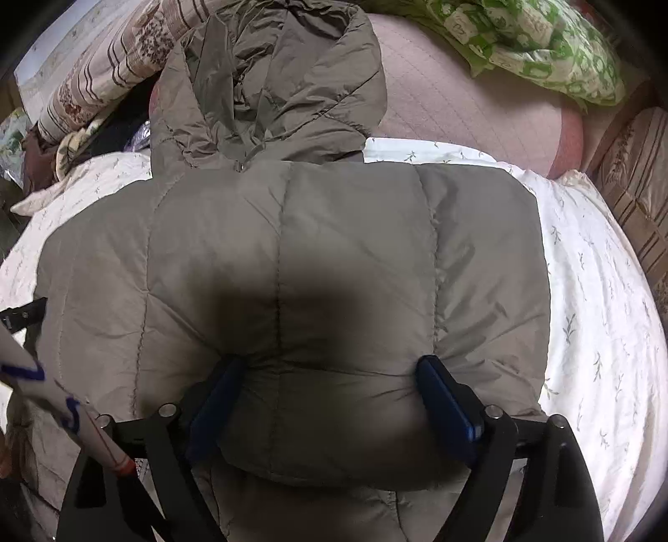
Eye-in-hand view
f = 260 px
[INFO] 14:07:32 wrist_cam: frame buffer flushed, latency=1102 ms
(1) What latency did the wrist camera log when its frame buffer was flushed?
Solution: The logged latency was 1102 ms.
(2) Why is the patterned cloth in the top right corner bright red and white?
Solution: It isn't red; the patterned cloth in the top right is green and white.
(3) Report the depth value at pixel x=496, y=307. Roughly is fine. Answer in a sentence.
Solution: The distance from the camera to pixel x=496, y=307 is 10 cm.
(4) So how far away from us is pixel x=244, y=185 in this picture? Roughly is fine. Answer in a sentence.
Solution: Measured from the camera, pixel x=244, y=185 is 12 cm away.
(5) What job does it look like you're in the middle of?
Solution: Folding a jacket.
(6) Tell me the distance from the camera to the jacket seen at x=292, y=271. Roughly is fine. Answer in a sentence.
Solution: The distance between the lens and the jacket seen at x=292, y=271 is 11 cm.
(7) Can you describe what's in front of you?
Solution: A grey-brown quilted jacket, partly folded, lies on white fabric with a small leafy print, with pillows and other cloth items behind it and two black gripper devices with blue pads at the bottom.
